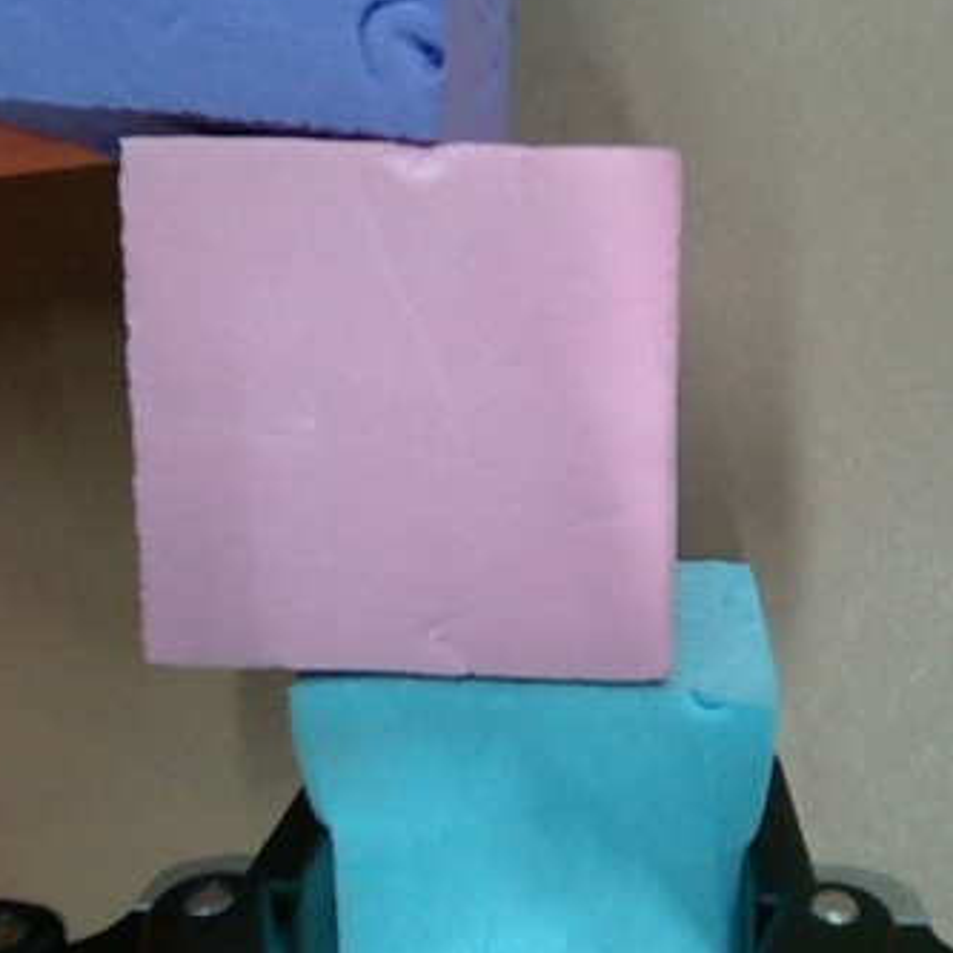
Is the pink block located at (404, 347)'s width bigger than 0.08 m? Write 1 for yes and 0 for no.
0
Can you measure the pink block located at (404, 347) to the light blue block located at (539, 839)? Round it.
Around 0.06 m.
